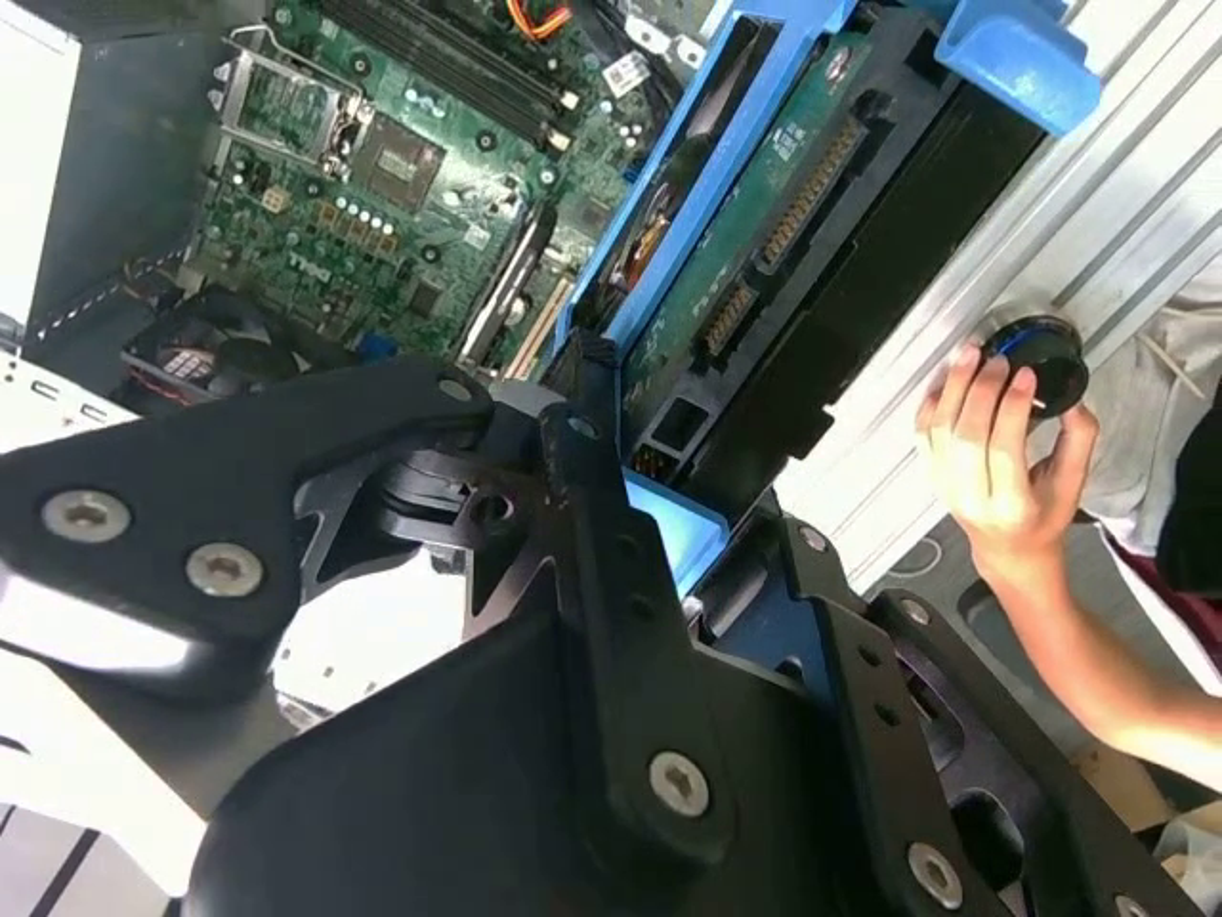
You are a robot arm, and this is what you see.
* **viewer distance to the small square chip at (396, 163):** 425 mm
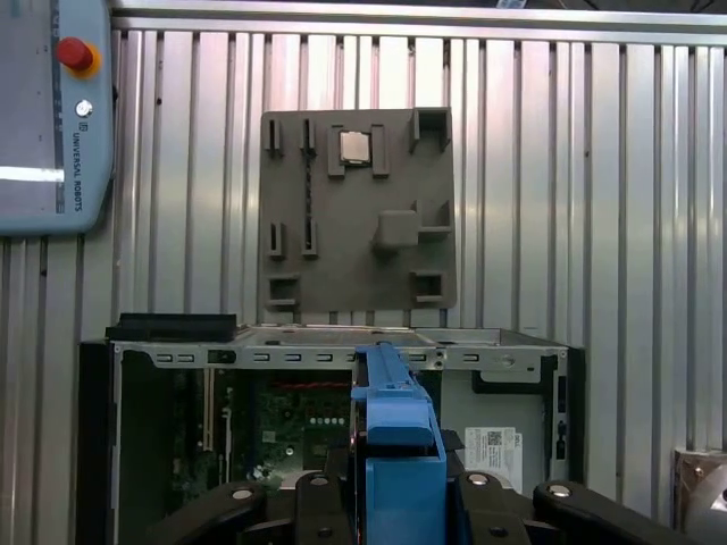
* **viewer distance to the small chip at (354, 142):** 479 mm
